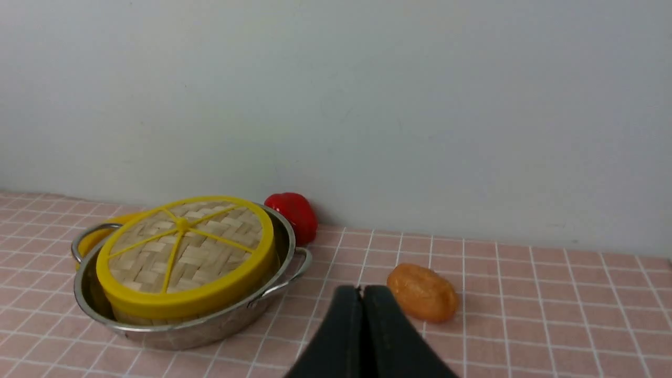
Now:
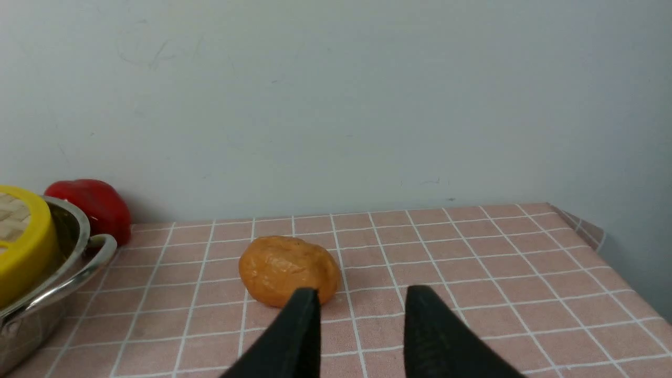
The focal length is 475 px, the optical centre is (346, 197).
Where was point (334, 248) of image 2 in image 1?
[460, 272]
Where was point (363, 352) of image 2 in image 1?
[467, 363]
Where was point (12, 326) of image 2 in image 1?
[253, 304]
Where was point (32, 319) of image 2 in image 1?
[263, 300]
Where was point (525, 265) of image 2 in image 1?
[620, 318]
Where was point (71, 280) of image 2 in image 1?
[287, 282]
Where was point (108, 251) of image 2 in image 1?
[308, 263]
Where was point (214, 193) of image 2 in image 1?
[375, 209]
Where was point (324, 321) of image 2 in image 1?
[443, 333]
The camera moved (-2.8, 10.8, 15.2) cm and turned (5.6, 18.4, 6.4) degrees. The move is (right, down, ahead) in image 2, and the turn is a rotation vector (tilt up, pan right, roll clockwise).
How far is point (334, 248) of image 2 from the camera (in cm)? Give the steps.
Match in image 1: (460, 272)
Lens distortion: small
Without the rotation = (460, 272) rotated by (-5.6, -18.4, -6.4) degrees = (316, 313)
Disparity in y = 313 - 248 = 65 px
Pixels from centre = 313 - 197 = 116 px
Depth = (focal length * move down - pixels from centre * move ahead) / disparity = (475 * 10.8 - 116 * 15.2) / 65 = (5130 - 1763.2) / 65 = 3366.8 / 65 = 51.8 cm
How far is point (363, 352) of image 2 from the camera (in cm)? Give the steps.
Match in image 1: (467, 363)
Lens distortion: small
Without the rotation = (467, 363) rotated by (-5.6, -18.4, -6.4) degrees = (334, 404)
Disparity in y = 404 - 352 = 52 px
Pixels from centre = 404 - 197 = 207 px
Depth = (focal length * move down - pixels from centre * move ahead) / disparity = (475 * 10.8 - 207 * 15.2) / 52 = (5130 - 3146.4) / 52 = 1983.6 / 52 = 38.1 cm
